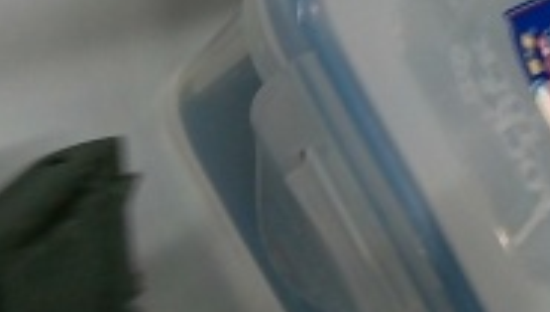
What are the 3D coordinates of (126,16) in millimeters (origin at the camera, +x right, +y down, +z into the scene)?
(-30, -28, 134)

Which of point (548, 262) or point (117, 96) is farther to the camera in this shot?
point (117, 96)

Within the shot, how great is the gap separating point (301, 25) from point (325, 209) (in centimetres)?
2.7

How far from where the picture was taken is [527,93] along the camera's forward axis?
4.51 inches

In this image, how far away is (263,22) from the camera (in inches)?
3.62

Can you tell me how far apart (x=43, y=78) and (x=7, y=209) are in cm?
5.0

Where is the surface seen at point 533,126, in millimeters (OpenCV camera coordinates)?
(47, -5, 112)

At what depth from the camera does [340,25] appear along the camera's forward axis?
94 millimetres

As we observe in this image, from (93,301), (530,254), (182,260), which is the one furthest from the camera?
(182,260)

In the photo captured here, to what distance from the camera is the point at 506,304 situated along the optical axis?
95 millimetres

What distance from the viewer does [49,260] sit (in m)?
0.071

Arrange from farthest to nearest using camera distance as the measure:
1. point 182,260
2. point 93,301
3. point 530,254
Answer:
point 182,260 > point 530,254 > point 93,301

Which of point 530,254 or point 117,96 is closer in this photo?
point 530,254

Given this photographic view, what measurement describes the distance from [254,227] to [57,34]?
0.169 ft

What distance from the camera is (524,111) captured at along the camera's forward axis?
11.2 centimetres

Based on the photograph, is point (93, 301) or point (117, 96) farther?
point (117, 96)

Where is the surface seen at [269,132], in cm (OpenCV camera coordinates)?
(-0.1, -0.4, 9.7)

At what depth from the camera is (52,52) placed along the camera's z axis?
123mm

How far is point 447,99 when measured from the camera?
0.333ft

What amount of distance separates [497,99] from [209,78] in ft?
0.169

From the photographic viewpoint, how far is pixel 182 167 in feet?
0.428
